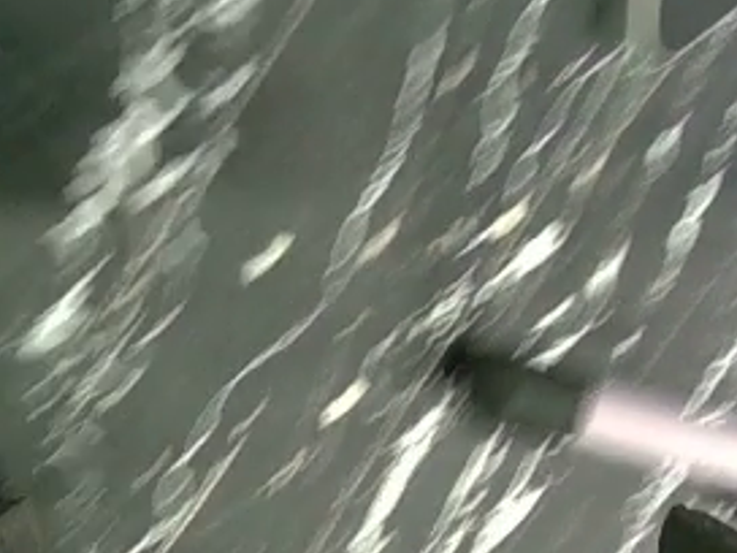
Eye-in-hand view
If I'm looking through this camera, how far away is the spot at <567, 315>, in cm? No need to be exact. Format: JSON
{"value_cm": 26}
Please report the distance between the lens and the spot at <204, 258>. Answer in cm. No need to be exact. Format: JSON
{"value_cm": 16}
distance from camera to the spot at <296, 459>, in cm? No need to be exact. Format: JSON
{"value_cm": 20}
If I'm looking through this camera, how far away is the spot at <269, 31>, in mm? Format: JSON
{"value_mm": 143}
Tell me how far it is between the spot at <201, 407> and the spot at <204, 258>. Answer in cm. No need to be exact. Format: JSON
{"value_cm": 3}
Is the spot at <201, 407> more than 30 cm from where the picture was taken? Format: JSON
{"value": false}
